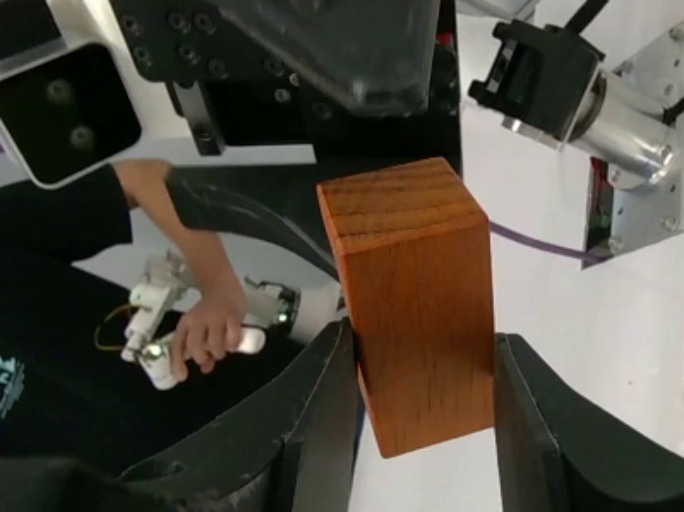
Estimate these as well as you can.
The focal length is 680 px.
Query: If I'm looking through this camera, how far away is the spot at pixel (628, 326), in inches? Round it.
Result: about 20in
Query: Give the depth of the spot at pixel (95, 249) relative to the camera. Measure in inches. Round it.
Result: about 43in
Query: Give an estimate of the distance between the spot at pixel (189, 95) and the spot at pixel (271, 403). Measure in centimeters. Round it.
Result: about 15cm
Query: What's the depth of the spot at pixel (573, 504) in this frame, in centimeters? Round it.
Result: about 6cm
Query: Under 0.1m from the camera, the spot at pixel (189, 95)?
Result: nope
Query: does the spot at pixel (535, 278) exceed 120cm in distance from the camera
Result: nope
